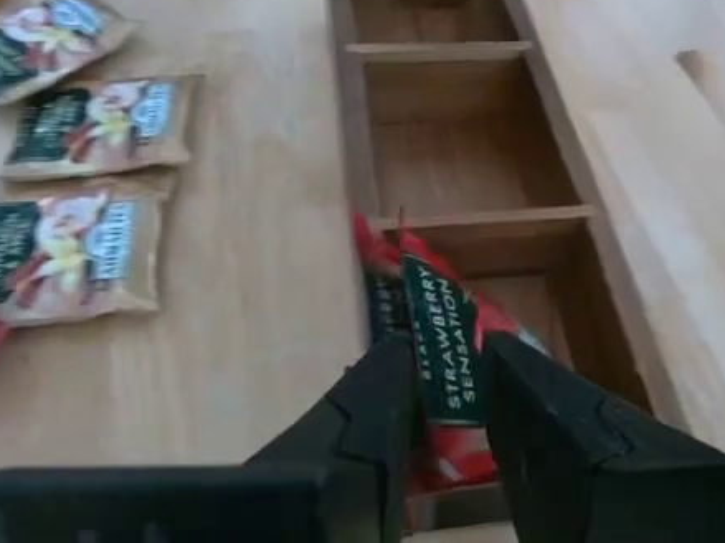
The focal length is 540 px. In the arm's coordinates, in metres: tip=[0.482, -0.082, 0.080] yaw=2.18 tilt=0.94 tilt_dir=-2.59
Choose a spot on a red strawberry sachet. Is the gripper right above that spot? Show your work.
Red strawberry sachet: pixel (436, 354)
Spot straight below the gripper: (435, 358)
Gap right in the picture ≈ 0.001 m
Gap up in the picture ≈ 0.002 m
Picture right, in the arm's axes = (cos(yaw), sin(yaw)) = (cos(2.18), sin(2.18)) = (-0.572, 0.820)
Picture up, in the arm's axes = (-sin(yaw), cos(yaw)) = (-0.820, -0.572)
Move = gap right · picture right + gap up · picture up = 0.001 · (-0.572, 0.820) + 0.002 · (-0.820, -0.572) = (-0.002, 0.000) m
Target = tip + move = (0.482, -0.082) + (-0.002, 0.000) = (0.480, -0.082) m
Length of the move = √((-0.002)² + 0.000²) = 0.002 m
Lined up (within 0.02 m)? 0.002 < 0.02, so yes
